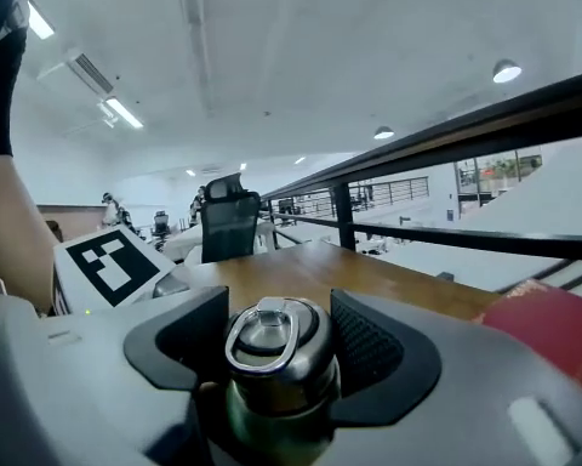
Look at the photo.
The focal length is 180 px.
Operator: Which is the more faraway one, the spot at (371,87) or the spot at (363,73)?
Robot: The spot at (371,87) is the farther one.
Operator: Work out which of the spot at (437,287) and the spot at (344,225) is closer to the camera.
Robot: The spot at (437,287).
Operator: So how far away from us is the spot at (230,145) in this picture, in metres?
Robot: Its depth is about 4.10 metres.
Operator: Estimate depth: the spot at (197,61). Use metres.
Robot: The spot at (197,61) sits about 1.91 metres away.
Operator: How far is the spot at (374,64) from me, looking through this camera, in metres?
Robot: Its depth is about 2.50 metres.
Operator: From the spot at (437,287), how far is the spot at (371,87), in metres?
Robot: About 4.77 metres apart.
